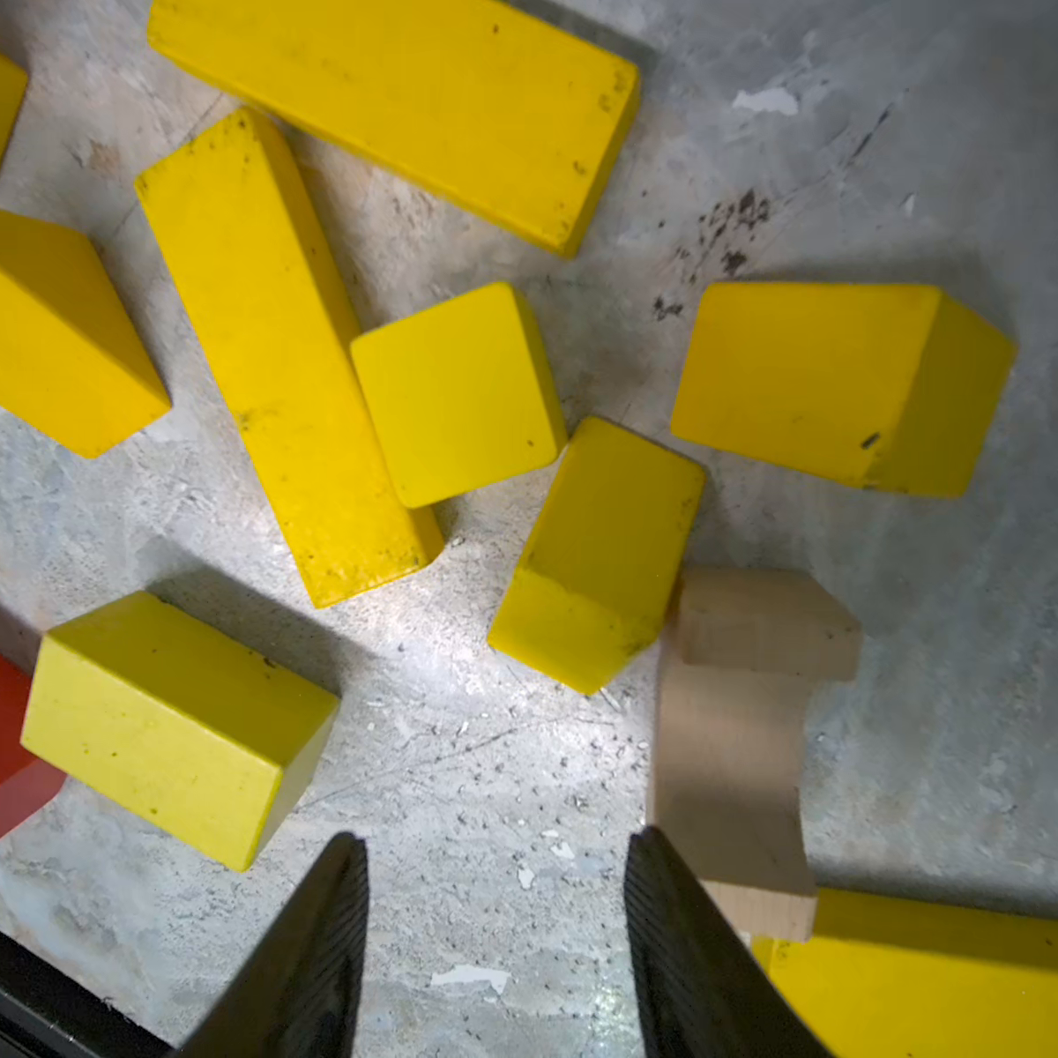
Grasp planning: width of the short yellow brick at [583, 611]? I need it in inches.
about 1.1 in
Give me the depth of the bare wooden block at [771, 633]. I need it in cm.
about 10.2 cm
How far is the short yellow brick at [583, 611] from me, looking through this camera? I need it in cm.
about 10.9 cm
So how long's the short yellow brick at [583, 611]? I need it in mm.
about 50 mm
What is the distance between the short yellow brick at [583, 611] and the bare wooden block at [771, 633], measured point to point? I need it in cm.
about 3.2 cm
